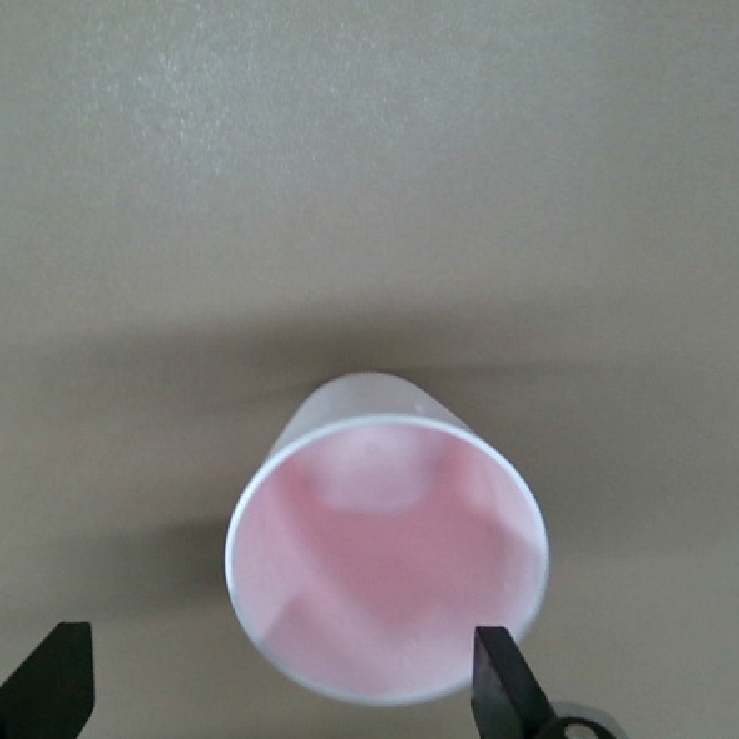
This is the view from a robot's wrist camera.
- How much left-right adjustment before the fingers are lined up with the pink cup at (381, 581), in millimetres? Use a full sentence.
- I need to move sideways to line up with the pink cup at (381, 581), and the move is 27 mm to the right.
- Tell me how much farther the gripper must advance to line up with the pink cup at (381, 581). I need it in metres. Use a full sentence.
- The along-axis distance from the fingertips to the pink cup at (381, 581) works out to 0.03 m.
